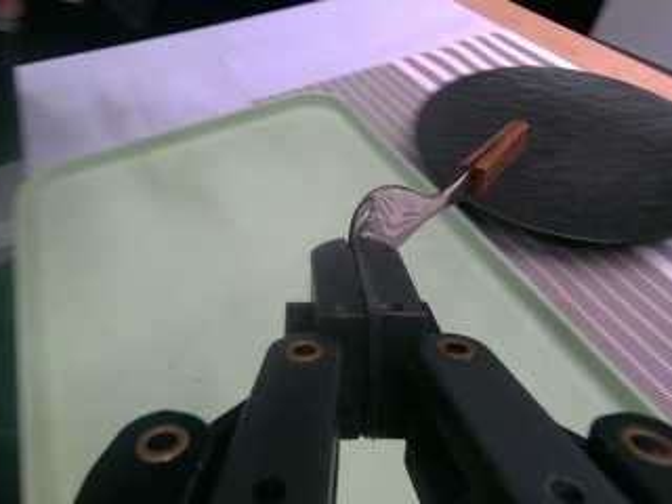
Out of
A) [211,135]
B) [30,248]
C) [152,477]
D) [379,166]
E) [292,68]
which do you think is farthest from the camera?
[292,68]

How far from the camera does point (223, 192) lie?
332 millimetres

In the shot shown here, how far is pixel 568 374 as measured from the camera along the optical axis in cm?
23.3

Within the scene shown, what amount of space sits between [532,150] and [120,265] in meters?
0.308

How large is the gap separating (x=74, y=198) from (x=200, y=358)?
0.589 feet

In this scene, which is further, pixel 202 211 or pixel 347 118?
pixel 347 118

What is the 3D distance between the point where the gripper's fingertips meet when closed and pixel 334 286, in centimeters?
1.7

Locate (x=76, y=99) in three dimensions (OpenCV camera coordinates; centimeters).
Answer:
(-25.0, -14.7, 42.3)

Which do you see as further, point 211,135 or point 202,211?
point 211,135

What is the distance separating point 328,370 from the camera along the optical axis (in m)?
0.069

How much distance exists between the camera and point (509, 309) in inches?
10.19

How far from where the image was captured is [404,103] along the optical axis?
1.349 feet

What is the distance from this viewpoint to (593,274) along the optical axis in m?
0.279

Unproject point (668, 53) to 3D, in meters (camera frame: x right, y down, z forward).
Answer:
(1.060, -0.635, 1.516)

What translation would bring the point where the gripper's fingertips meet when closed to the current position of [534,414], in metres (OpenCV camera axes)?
(0.024, 0.013, -0.052)

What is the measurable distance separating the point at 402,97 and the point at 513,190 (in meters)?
0.151

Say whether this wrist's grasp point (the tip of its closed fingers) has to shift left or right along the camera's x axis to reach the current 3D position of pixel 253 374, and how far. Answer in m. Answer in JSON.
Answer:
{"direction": "left", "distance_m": 0.046}

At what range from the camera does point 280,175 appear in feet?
1.128

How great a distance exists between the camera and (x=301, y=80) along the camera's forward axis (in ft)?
1.452

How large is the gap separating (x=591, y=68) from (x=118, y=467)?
1.722ft

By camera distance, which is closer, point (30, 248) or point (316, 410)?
point (316, 410)

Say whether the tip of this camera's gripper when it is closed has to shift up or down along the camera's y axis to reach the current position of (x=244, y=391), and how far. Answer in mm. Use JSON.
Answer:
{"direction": "down", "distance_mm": 63}

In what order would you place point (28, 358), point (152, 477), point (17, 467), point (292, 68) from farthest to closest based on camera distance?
1. point (292, 68)
2. point (28, 358)
3. point (17, 467)
4. point (152, 477)

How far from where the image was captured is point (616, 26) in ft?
5.263

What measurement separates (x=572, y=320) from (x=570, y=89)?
241 mm

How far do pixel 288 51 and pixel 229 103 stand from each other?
4.31 inches

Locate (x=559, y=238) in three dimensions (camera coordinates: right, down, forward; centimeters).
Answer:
(14.2, -0.9, 29.8)
